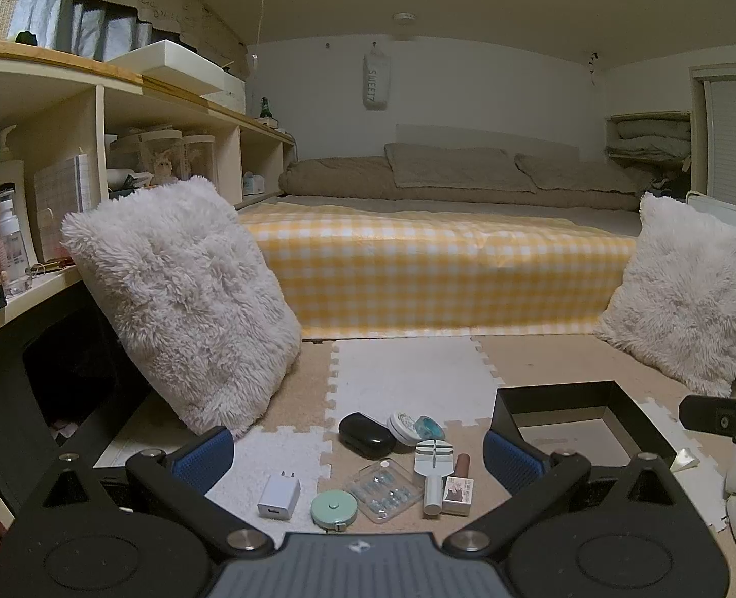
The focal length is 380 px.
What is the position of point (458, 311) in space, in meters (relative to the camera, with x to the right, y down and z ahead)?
(0.189, 0.024, 0.780)

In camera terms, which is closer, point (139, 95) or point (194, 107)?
point (139, 95)

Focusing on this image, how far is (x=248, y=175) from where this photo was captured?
151.1 cm

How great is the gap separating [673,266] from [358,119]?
181.4cm

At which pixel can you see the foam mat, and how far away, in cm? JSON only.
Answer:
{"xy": [410, 377], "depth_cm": 64.6}

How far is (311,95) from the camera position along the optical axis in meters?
1.931

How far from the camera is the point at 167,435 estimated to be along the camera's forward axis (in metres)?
0.474

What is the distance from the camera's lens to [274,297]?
2.009 ft

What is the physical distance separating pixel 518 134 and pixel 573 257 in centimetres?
168.4

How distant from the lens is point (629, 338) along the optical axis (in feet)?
2.230

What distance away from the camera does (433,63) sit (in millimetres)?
1880

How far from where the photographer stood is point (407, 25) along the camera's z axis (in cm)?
167.3

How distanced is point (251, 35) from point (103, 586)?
2343mm

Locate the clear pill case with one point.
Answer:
[384, 489]

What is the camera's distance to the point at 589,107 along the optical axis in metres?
1.944

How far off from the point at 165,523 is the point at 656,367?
86.8 cm

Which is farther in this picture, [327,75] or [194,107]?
[327,75]

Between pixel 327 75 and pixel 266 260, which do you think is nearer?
pixel 266 260

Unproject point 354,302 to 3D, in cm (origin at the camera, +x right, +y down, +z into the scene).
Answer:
(-2.8, 0.7, 76.7)
